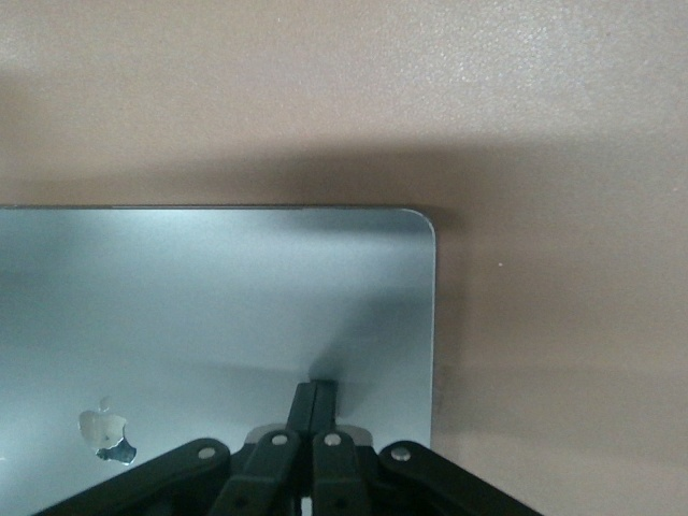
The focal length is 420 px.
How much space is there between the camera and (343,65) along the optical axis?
13.5 centimetres

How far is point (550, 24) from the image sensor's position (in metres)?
0.119

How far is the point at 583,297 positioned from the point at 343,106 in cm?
10.3

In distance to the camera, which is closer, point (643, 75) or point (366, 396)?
point (643, 75)

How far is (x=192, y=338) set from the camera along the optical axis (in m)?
0.171

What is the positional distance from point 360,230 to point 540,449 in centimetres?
11.0

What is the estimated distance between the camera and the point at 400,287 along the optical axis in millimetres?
144

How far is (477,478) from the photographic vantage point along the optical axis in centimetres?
10.0

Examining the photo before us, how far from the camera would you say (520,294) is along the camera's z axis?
0.470 feet

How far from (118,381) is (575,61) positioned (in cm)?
21.7

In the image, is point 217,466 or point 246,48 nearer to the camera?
point 217,466

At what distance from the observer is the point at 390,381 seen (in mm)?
155

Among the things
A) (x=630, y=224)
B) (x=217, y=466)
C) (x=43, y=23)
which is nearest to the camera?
(x=217, y=466)

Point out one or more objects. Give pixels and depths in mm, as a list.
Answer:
- lid [215,311]: 165 mm

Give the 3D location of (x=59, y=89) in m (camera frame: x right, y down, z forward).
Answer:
(-0.112, -0.066, 0.161)

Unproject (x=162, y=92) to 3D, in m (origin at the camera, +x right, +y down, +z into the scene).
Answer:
(-0.067, -0.061, 0.152)

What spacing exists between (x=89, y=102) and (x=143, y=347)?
102 mm

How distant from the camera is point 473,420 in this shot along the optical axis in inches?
6.35
